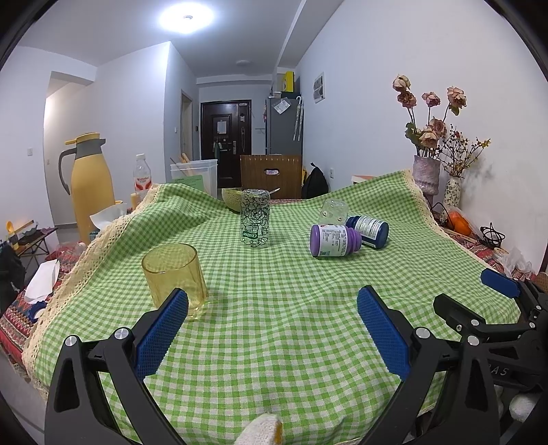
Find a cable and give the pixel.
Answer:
(491,236)

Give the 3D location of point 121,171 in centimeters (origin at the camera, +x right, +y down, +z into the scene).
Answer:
(-210.3, -82.1, 232.8)

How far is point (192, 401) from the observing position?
0.14 meters

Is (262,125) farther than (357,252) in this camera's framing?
Yes

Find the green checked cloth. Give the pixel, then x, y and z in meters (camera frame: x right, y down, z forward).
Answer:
(274, 325), at (0.003, 0.121, 0.248)

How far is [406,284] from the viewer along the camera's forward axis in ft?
1.01

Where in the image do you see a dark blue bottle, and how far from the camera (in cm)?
(369, 230), 42.8 cm

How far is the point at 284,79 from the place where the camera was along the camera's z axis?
9.620 ft

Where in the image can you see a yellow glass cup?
(175, 275)

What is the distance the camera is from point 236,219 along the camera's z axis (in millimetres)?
614

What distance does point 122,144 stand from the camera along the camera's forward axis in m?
2.20

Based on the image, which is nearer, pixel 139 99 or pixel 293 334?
pixel 293 334

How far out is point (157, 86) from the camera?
6.656 ft

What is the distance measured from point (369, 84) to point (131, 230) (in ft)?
5.32

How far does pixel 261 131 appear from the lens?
14.925 feet

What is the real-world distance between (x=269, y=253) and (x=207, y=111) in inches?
192.90

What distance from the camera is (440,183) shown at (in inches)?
26.66

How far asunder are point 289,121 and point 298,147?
0.43m

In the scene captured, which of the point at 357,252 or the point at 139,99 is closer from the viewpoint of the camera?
the point at 357,252

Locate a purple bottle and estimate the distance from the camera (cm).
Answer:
(334, 240), 38.2 cm

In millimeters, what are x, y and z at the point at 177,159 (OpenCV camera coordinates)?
(-1532, -1154, 3055)

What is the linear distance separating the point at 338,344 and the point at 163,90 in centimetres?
313.1

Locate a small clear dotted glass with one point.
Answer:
(333, 212)
